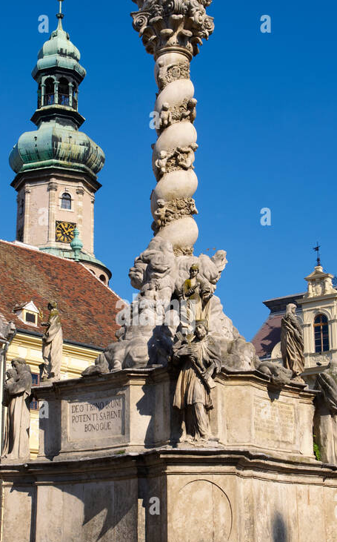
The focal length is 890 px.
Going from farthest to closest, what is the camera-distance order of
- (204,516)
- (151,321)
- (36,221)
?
(36,221) → (151,321) → (204,516)

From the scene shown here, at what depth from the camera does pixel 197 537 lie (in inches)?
410

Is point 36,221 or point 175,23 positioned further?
point 36,221

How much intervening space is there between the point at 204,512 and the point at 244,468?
0.81m

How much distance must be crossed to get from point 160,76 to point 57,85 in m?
58.2

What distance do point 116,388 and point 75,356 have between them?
28758 mm

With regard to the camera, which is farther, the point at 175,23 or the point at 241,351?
the point at 175,23

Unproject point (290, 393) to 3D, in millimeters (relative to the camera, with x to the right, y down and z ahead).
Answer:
(1738, 1736, 12508)

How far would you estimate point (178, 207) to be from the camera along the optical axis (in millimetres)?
13877

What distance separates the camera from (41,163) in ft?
220

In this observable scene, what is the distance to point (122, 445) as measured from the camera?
11.5 m

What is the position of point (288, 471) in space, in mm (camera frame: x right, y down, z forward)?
(1630, 2719, 11848)

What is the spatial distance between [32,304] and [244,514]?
1229 inches

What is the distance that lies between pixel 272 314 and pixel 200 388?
4582cm

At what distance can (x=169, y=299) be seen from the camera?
42.0 ft

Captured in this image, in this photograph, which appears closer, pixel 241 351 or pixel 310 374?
pixel 241 351

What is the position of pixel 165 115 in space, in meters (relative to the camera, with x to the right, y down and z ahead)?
(-0.05, -2.44, 14.23)

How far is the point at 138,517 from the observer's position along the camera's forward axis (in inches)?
430

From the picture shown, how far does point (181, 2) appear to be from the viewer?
48.3 feet

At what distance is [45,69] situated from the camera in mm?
70379

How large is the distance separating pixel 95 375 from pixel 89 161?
57248 millimetres

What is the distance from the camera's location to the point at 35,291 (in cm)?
4361

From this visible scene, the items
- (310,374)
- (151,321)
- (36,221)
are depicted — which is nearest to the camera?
(151,321)
